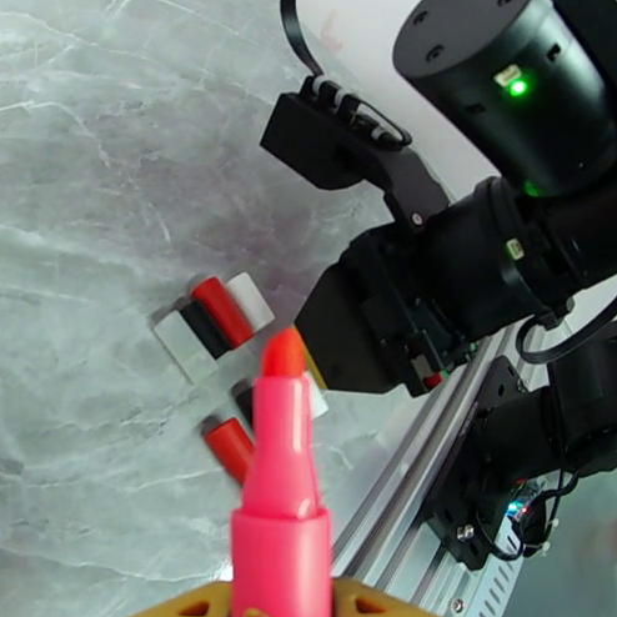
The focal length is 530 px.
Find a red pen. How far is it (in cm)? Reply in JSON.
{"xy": [282, 551], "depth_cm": 6.2}
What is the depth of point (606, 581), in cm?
44.1
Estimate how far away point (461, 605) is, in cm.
30.2
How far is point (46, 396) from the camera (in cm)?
21.1
